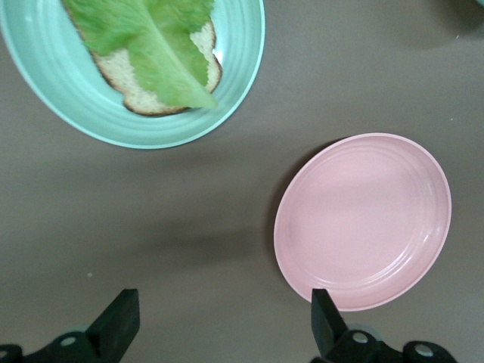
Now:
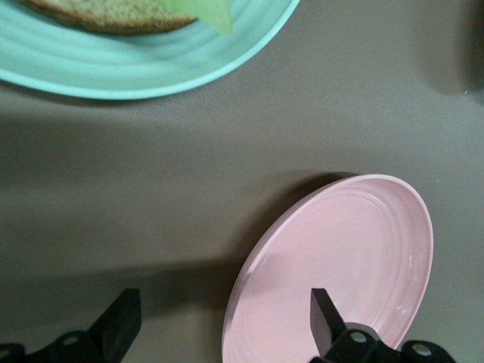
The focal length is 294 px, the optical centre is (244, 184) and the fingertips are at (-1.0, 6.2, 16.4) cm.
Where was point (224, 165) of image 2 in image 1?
[254, 158]
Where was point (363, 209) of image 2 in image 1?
[369, 159]
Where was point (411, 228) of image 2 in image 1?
[421, 164]
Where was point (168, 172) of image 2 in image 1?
[223, 169]
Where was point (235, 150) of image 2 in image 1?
[259, 146]
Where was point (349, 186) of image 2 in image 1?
[344, 146]
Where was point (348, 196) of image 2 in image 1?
[350, 153]
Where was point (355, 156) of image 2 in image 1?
[353, 122]
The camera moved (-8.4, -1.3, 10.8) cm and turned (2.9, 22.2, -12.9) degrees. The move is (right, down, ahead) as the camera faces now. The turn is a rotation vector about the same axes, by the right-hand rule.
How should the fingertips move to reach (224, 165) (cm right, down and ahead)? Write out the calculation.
In image 1: (254, 158)
Lens distortion: small
Without the rotation = (254, 158) rotated by (-2.9, -22.2, 12.9) degrees = (141, 162)
Parallax in x = 141 - 224 = -83 px
Pixels from centre = 141 - 244 = -103 px
Depth = (focal length * move right - pixels from centre * move ahead) / parallax = (294 * (-8.4) - (-103) * 10.8) / (-83) = (-2469.6 - (-1112.4)) / (-83) = -1357.2 / (-83) = 16.4 cm
Right of the camera = (x - centre x) * depth / focal length = (224 - 244) * 16.4 / 294 = -1.1 cm
Down from the camera = (y - centre y) * depth / focal length = (165 - 184) * 16.4 / 294 = -1.1 cm
Offset = (right, down, depth) - fingertips = (-1.1, -1.1, 16.4) - (-1.0, 6.2, 16.4) = (-0.1, -7.3, 0.0) cm
Between the fingers? no
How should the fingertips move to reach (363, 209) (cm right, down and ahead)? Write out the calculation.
In image 1: (369, 159)
Lens distortion: small
Without the rotation = (369, 159) rotated by (-2.9, -22.2, 12.9) degrees = (250, 189)
Parallax in x = 250 - 363 = -113 px
Pixels from centre = 250 - 244 = 6 px
Depth = (focal length * move right - pixels from centre * move ahead) / parallax = (294 * (-8.4) - 6 * 10.8) / (-113) = (-2469.6 - 64.8) / (-113) = -2534.4 / (-113) = 22.4 cm
Right of the camera = (x - centre x) * depth / focal length = (363 - 244) * 22.4 / 294 = 9.1 cm
Down from the camera = (y - centre y) * depth / focal length = (209 - 184) * 22.4 / 294 = 1.9 cm
Offset = (right, down, depth) - fingertips = (9.1, 1.9, 22.4) - (-1.0, 6.2, 16.4) = (10.1, -4.3, 6.0) cm
Between the fingers? no
